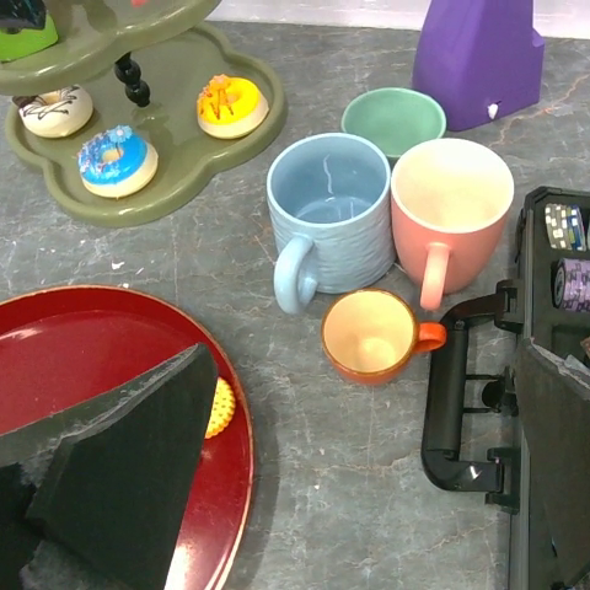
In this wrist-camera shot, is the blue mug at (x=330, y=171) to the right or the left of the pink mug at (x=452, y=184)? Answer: left
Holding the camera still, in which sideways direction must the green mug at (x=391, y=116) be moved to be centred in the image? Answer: left
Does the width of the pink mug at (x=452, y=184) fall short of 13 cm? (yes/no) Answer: yes
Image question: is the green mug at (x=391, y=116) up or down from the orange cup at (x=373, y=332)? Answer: up
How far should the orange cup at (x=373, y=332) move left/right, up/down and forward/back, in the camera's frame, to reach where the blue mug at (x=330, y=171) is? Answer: 3.4 cm left, 12.4 cm up and 6.7 cm forward
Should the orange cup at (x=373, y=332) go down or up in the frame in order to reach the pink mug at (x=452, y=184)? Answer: up
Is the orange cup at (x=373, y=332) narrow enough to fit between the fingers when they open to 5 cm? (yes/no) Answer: no
